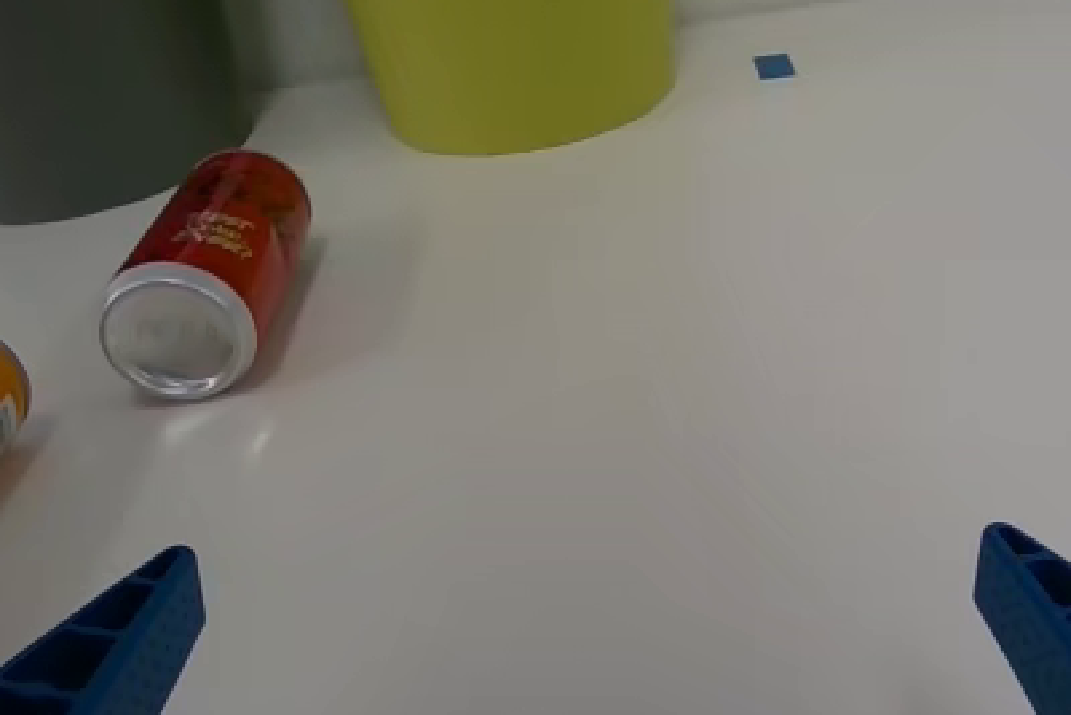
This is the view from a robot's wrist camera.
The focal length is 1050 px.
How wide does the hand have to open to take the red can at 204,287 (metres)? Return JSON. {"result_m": 0.049}
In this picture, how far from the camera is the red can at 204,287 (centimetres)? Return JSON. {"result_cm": 33.6}
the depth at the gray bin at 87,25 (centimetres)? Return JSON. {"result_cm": 49.8}
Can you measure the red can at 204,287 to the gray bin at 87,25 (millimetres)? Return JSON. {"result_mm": 233}
